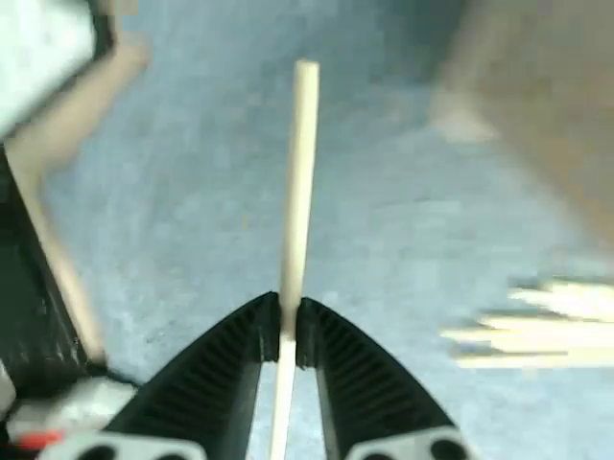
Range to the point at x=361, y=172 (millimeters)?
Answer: 176 millimeters
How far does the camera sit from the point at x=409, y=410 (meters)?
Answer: 0.09 meters
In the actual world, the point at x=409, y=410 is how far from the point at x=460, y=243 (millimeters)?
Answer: 125 millimeters
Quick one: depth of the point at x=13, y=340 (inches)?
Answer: 8 inches
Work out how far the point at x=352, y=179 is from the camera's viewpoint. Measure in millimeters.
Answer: 177 millimeters
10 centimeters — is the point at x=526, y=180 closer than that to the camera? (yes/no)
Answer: no
